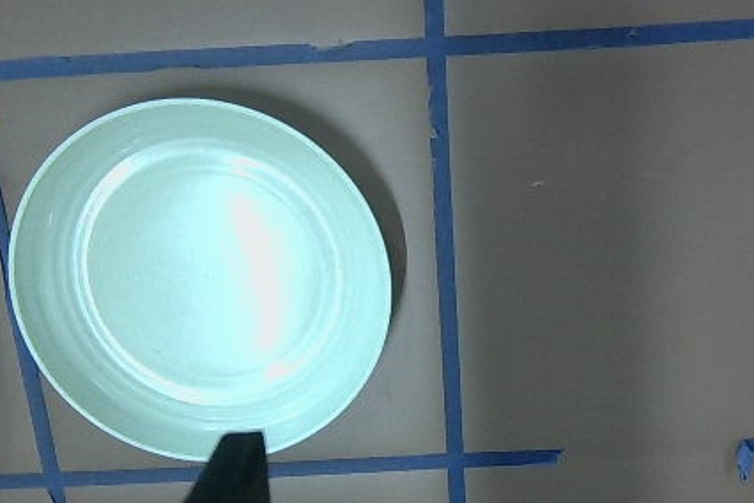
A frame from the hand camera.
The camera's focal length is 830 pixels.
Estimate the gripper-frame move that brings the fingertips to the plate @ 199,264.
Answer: Left: 15.4 cm / down: 2.8 cm / forward: 28.0 cm.
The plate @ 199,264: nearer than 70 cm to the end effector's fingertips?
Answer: Yes.
